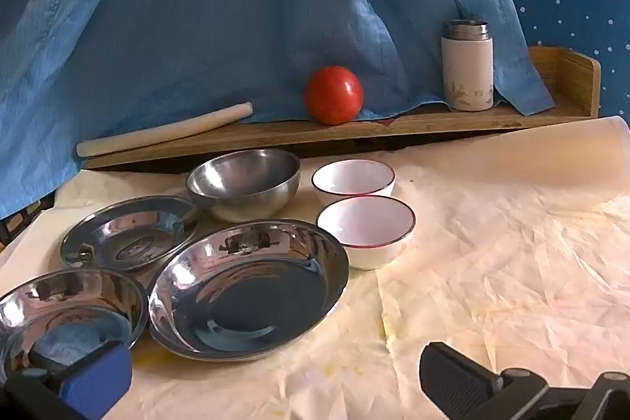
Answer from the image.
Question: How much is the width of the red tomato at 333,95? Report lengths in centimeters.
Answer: Around 7.0 centimeters across.

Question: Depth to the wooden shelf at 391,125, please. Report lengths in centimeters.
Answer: 50.8 centimeters, roughly.

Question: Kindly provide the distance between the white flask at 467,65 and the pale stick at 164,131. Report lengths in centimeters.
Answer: roughly 38.6 centimeters

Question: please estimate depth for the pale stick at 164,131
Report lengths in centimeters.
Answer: Estimated at 55.5 centimeters.

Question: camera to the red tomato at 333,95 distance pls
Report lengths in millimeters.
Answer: 499 millimeters from the camera.

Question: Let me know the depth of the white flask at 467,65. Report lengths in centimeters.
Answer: Somewhere near 47.9 centimeters.

